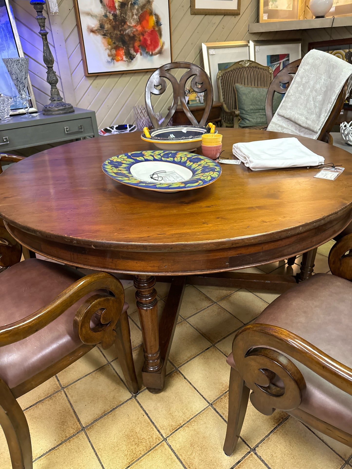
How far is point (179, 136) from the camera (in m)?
1.474
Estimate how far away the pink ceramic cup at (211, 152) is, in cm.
137.7
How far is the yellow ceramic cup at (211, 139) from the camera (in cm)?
134.7
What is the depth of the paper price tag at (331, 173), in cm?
121.2
